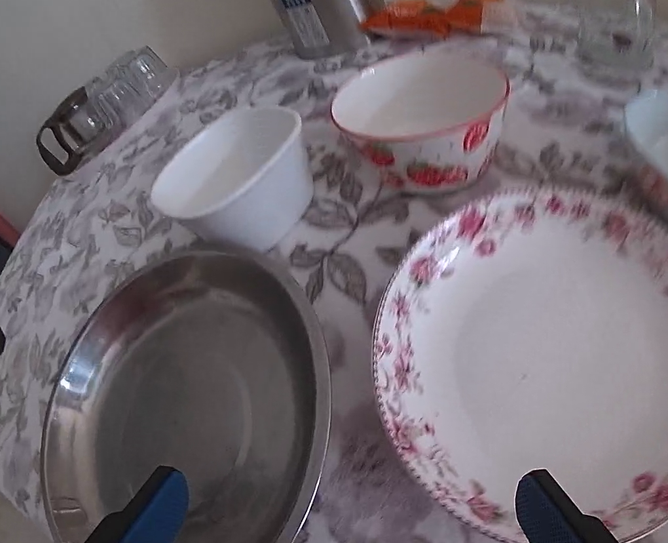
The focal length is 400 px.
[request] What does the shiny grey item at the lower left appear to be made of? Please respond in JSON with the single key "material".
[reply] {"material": "metal"}
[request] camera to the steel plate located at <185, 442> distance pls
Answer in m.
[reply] Roughly 0.22 m.
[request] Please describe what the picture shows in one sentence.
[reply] A table with a leafy floral covering holds a metal dish, a white plate bordered with pink flowers, several bowls and some glassware, with two gripper tips visible at the bottom edge.
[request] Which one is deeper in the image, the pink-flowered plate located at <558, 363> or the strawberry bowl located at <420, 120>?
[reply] The strawberry bowl.
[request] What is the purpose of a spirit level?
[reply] A spirit level is used to check whether a surface is horizontal or vertical.
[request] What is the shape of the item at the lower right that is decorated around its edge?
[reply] Round and shallow
